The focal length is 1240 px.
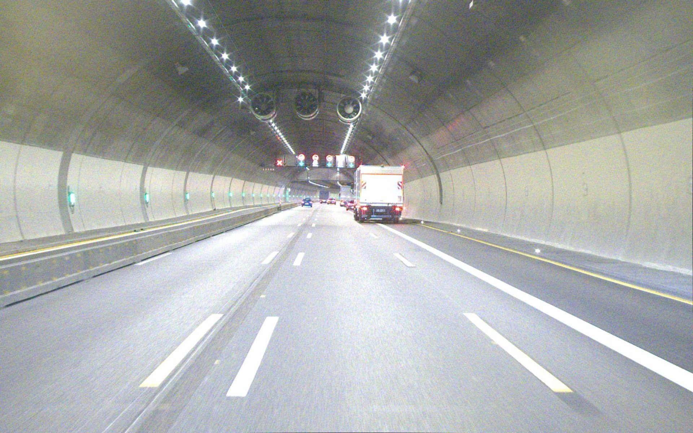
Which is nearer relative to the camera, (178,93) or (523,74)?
(523,74)

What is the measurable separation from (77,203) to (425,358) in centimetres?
3603

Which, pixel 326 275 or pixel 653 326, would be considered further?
pixel 326 275

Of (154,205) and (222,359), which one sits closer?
(222,359)

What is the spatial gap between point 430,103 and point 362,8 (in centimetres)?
1842

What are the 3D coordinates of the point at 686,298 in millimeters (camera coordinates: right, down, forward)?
(5199, 1306, 18790)

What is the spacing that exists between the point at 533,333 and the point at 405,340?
5.74 feet

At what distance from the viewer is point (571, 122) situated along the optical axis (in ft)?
114

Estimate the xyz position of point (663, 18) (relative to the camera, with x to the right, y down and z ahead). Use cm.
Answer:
(567, -342, 2192)

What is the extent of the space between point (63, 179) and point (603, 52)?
22.9 metres

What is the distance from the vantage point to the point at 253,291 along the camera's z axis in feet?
64.1

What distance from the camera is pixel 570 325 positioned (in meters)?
14.9

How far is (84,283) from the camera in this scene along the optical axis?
2080 cm

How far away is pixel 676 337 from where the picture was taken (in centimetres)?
1356

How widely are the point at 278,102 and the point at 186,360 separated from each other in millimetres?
61613

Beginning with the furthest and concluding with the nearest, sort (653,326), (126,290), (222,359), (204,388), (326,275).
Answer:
(326,275), (126,290), (653,326), (222,359), (204,388)

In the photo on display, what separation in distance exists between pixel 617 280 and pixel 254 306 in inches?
346

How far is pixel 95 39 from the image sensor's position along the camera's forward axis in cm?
3689

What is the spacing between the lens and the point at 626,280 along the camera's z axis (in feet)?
74.5

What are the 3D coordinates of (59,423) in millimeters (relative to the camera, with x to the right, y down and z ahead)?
(-1898, 1399, 8255)

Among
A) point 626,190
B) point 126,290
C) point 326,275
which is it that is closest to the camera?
point 126,290

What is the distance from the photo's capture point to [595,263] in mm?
27021

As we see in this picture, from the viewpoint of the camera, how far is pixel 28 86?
115 feet
